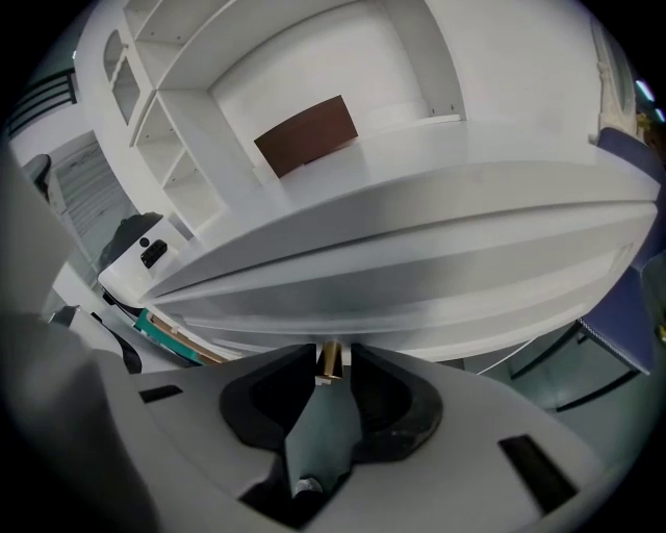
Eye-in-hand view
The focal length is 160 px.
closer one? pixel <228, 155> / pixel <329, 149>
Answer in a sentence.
In this photo, of pixel <228, 155> and pixel <329, 149>, the one closer to the camera is pixel <329, 149>.
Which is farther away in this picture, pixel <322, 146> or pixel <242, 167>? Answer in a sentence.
Of pixel <322, 146> and pixel <242, 167>, the camera is farther from pixel <242, 167>.
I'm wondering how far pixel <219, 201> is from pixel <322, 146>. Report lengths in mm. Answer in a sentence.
Measured point to point, pixel <322, 146> and pixel <219, 201> are 660 mm apart.
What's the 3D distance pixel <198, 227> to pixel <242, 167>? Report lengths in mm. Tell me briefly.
Going straight from pixel <198, 227> to pixel <242, 167> covers 316 mm.
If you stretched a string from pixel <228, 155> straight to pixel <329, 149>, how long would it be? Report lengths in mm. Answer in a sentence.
The direct distance between pixel <228, 155> and pixel <329, 149> works out to 425 mm.
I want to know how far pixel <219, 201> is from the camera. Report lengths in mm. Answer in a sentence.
From where the picture was taken, pixel <219, 201> is about 640 mm away.
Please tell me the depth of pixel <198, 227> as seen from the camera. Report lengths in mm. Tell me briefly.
Along the camera's viewing axis, pixel <198, 227> is 533 mm out.
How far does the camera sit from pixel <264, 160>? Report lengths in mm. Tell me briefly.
Pixel <264, 160> is at a depth of 528 mm.
